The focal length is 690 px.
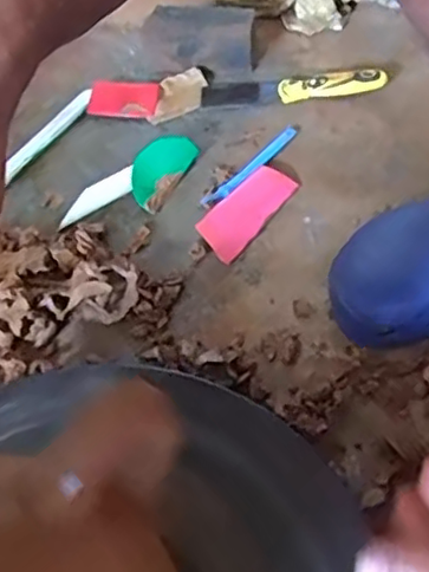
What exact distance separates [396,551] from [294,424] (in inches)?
6.98

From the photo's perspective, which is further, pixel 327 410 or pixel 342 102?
pixel 342 102

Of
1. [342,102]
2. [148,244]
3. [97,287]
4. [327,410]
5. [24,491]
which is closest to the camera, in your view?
[24,491]

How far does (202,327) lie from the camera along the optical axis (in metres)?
0.568

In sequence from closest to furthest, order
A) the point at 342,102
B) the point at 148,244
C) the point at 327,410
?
the point at 327,410 → the point at 148,244 → the point at 342,102

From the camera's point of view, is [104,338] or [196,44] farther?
[196,44]

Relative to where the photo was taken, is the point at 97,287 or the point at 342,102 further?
the point at 342,102

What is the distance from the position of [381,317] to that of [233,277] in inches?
5.22

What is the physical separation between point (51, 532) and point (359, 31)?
2.244 feet

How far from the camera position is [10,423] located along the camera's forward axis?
17.30 inches

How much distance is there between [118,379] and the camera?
18.06 inches

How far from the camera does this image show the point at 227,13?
0.728 metres

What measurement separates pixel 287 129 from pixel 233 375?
275 mm

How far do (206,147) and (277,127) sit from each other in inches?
3.01

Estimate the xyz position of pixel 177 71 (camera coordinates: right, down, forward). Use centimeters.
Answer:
(-4.0, -23.3, 73.8)

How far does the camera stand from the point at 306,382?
0.532 metres

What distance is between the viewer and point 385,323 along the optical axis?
0.526 meters

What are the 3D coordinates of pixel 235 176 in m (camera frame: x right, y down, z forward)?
(0.020, -0.103, 0.646)

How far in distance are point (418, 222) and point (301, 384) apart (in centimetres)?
16.0

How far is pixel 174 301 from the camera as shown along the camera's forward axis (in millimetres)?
584

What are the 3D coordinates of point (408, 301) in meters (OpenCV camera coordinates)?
(0.146, 0.012, 0.518)

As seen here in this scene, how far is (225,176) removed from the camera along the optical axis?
0.656 metres

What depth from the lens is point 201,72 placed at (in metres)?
0.735
